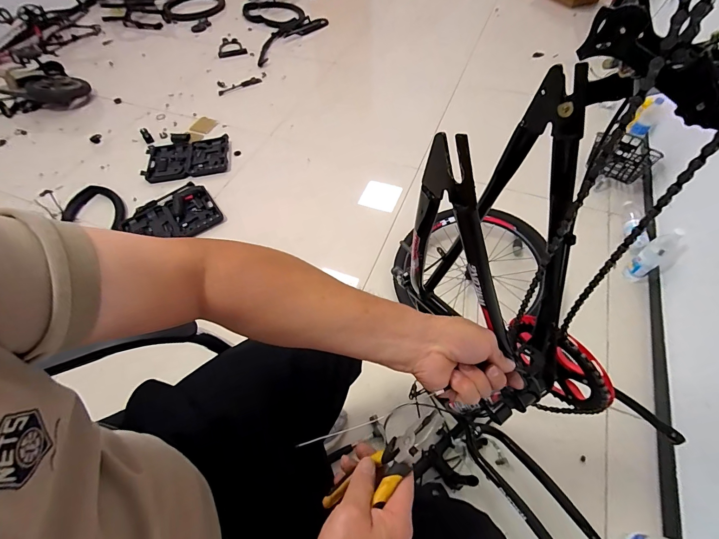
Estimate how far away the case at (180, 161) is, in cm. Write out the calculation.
Endpoints: (141, 172), (229, 158)
Physical size ≈ 42.6 cm
Apparent size = √((229 − 141)² + (172 − 158)²) = 89 px
Focal length ≈ 340 px
Depth = focal length × physical size ÷ apparent size = 340 × 42.6 ÷ 89 = 162.7 cm
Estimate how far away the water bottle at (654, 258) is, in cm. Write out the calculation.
Endpoints: (624, 270), (684, 246)
Physical size ≈ 21.6 cm
Apparent size = √((684 − 624)² + (270 − 246)²) = 65 px
Depth = focal length × physical size ÷ apparent size = 340 × 21.6 ÷ 65 = 113.0 cm
